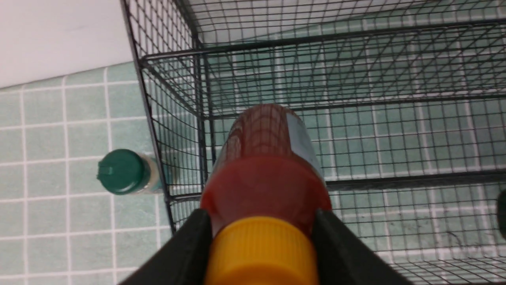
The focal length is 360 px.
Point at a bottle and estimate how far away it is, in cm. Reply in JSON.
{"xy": [264, 194], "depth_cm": 10.5}
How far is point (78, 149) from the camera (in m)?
0.396
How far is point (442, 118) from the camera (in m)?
0.376
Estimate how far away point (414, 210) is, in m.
0.363
